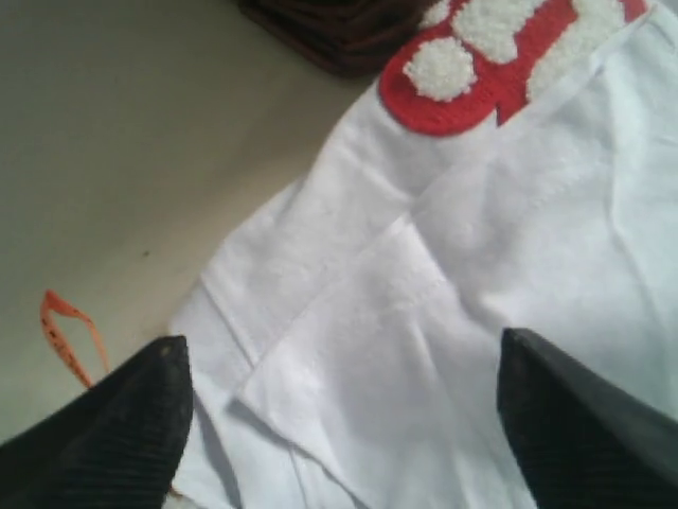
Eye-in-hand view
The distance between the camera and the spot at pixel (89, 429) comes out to 0.078 meters.
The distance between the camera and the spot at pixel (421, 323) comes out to 0.183 meters.
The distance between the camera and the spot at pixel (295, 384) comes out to 0.169 meters.
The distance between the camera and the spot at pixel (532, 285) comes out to 0.180 meters.
